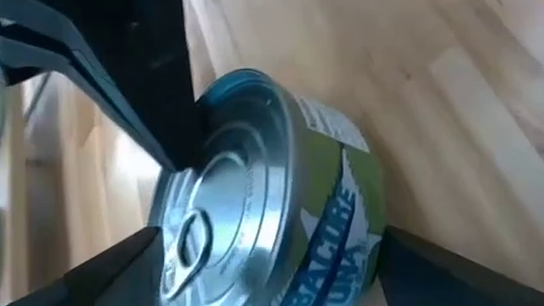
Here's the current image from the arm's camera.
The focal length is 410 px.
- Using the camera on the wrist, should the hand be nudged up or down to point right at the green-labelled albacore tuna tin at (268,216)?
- up
